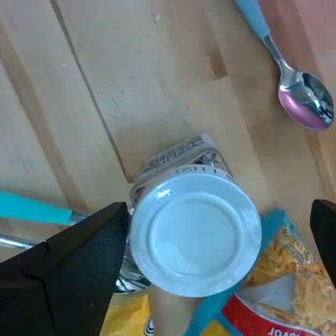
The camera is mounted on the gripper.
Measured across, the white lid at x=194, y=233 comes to 4.3cm.
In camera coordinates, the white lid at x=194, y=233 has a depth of 10.0cm.
